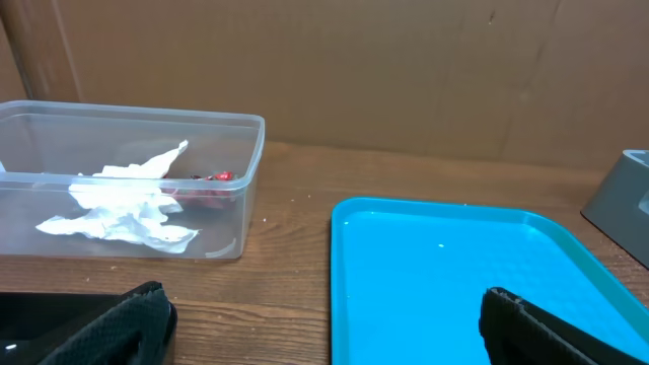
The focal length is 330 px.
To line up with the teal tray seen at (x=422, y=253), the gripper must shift right.
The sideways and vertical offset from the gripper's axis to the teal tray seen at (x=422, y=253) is 0.109 m right and 0.164 m down.
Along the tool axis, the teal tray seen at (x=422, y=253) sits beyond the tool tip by 0.228 m.
